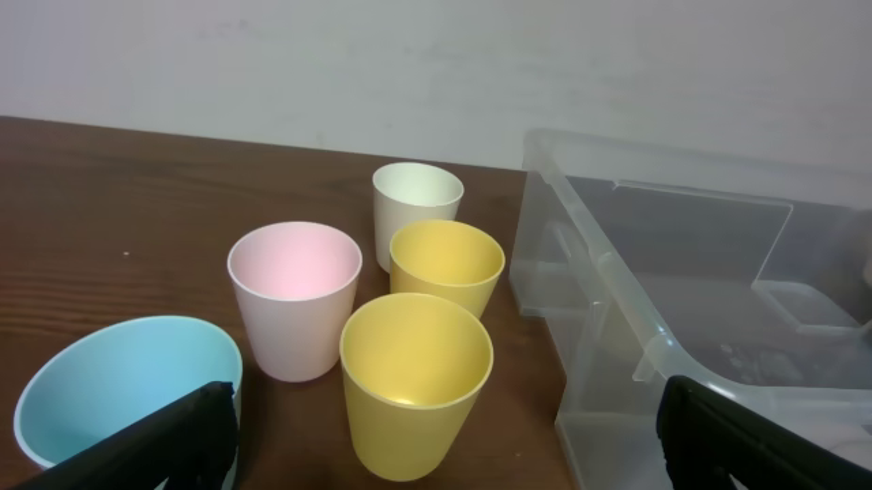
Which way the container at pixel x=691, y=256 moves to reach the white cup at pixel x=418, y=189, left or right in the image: left.
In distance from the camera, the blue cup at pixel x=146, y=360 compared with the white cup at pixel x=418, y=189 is closer.
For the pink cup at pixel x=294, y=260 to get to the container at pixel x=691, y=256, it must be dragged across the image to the right.
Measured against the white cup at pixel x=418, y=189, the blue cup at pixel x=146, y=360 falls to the left in the image.
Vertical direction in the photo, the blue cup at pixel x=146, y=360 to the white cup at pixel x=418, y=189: up.
